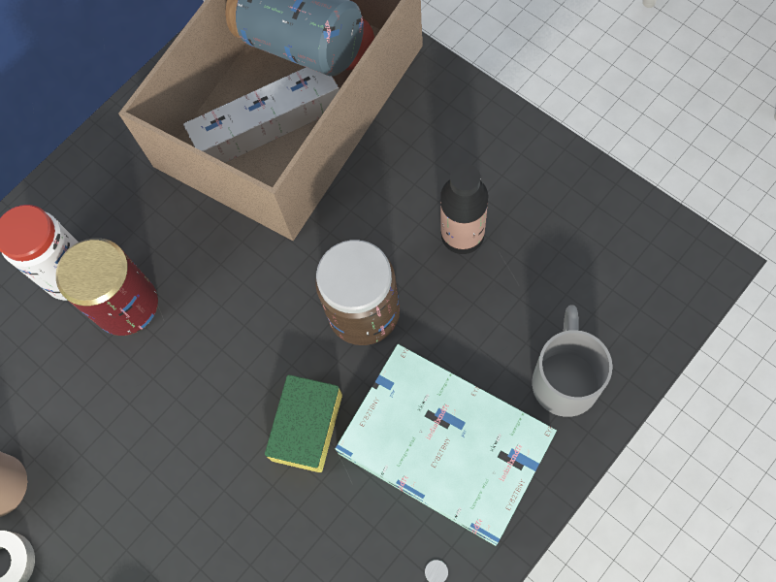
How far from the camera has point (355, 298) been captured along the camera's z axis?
0.851 m

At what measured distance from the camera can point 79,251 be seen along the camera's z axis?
35.25 inches

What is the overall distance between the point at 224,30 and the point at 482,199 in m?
0.389

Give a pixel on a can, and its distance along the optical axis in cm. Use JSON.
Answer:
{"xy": [107, 286], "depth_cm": 88.0}

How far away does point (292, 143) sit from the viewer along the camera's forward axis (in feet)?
3.433

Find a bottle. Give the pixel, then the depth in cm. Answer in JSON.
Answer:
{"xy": [464, 210], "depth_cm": 88.8}

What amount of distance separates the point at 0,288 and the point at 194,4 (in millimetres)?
761

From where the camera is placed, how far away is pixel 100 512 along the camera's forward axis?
2.993ft

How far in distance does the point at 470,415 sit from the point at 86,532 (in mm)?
414

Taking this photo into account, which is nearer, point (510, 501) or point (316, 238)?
point (510, 501)

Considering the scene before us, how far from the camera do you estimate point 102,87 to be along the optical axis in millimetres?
1508

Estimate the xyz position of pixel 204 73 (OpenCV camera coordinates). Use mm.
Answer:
(-218, -259, 1042)

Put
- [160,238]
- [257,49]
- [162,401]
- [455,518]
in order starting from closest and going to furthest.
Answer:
[455,518] < [162,401] < [160,238] < [257,49]

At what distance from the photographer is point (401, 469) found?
2.883 ft

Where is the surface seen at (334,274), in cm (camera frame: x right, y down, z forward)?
(-5.3, -1.6, 86.1)

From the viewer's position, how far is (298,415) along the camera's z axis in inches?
35.37

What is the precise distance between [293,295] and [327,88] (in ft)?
0.804

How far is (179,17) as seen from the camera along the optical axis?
1.556 metres

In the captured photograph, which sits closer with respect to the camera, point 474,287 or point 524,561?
point 524,561
